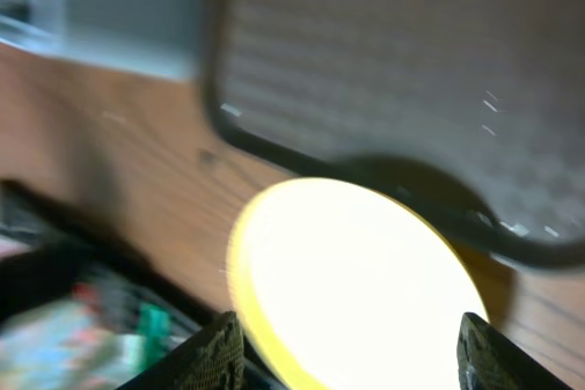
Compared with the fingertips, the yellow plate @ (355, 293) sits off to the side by 0.6 cm right.
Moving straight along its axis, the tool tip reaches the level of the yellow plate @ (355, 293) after 14.1 cm.
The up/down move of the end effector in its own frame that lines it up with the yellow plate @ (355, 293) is 9.2 cm down.
